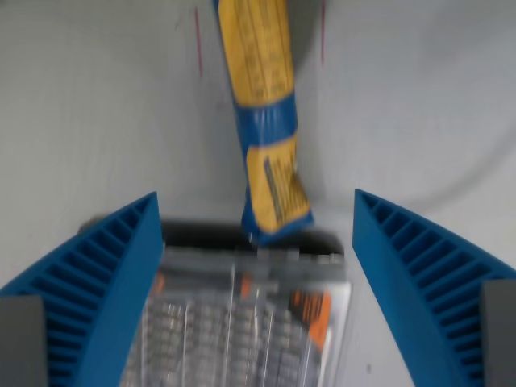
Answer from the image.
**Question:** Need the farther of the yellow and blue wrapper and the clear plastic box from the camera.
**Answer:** That would be the clear plastic box.

